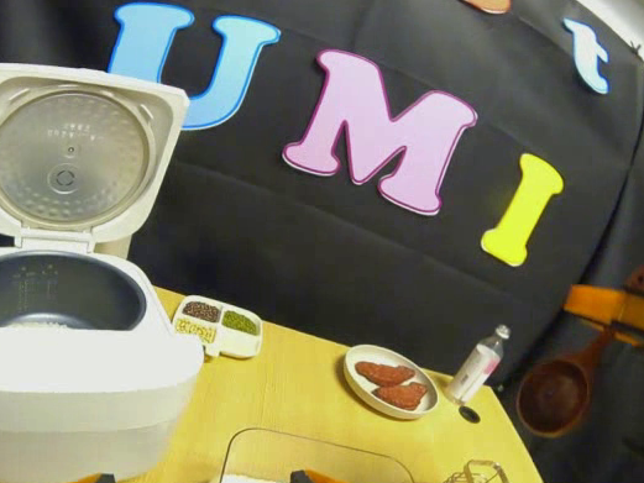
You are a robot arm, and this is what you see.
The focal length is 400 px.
Operator: Is the point at [362, 74] or the point at [106, 111] the nearer one? Reply in plain English.
Robot: The point at [362, 74] and the point at [106, 111] differ in depth, and the closer of them is the point at [106, 111].
Operator: Checking: how far is the point at [106, 111] from the point at [177, 478]? Use cm. Reply in plain English.
Robot: A string stretched from the point at [106, 111] to the point at [177, 478] would measure 47.2 cm.
Operator: Please tell me the depth of the point at [177, 478] as seen from the camera. Use cm. Reply in plain English.
Robot: The point at [177, 478] appears at a camera distance of 32.8 cm.
Operator: how far away is the point at [235, 481] from the point at [329, 201]
Use cm. Reply in plain English.
Robot: A string stretched from the point at [329, 201] to the point at [235, 481] would measure 58.5 cm.
Operator: As seen in the photo, which lies farther from the camera: the point at [235, 481] or the point at [136, 14]? Reply in plain English.
Robot: Of the two, the point at [235, 481] and the point at [136, 14], the farther is the point at [136, 14].
